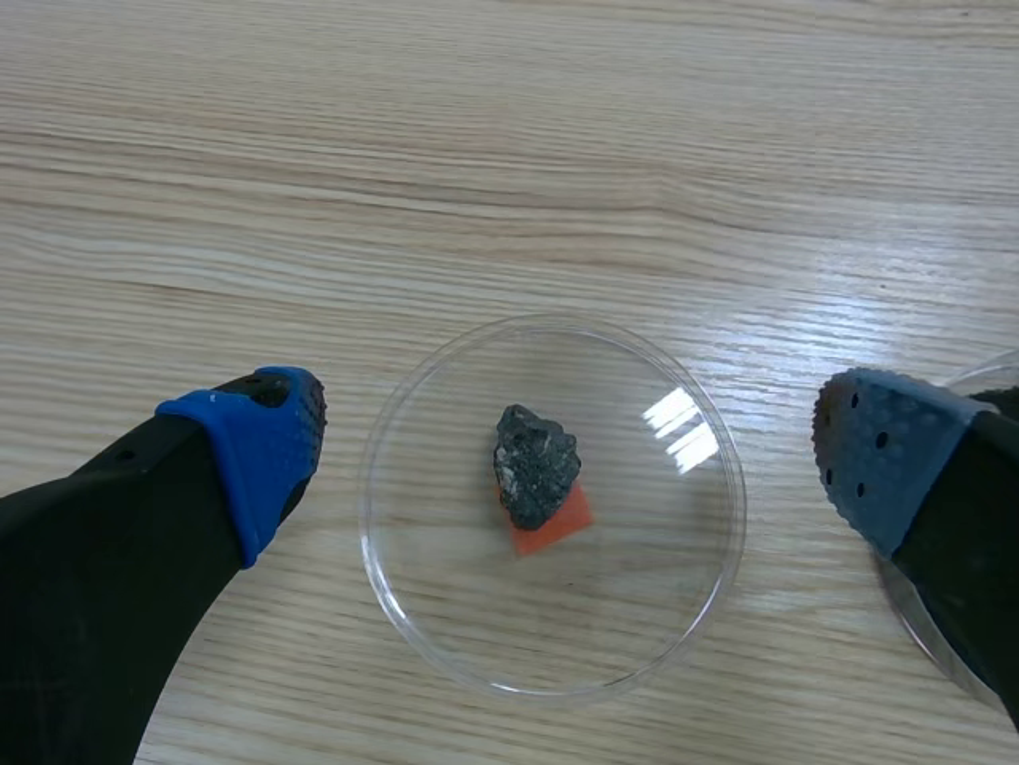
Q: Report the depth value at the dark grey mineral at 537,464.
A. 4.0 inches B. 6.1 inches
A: B
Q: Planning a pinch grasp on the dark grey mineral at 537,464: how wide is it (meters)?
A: 0.021 meters.
